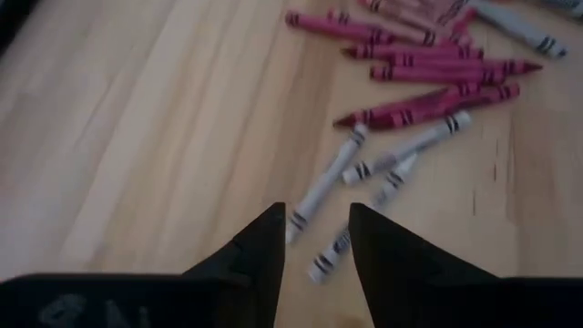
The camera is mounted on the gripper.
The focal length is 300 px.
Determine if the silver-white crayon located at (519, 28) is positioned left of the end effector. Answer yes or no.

No.

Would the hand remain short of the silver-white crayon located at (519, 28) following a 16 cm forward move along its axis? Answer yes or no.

No.

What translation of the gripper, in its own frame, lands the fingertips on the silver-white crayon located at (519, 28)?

13.8 cm right, 7.5 cm up and 11.5 cm forward.

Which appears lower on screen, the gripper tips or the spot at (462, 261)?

The spot at (462, 261).

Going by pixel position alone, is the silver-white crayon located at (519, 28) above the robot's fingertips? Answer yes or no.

Yes.

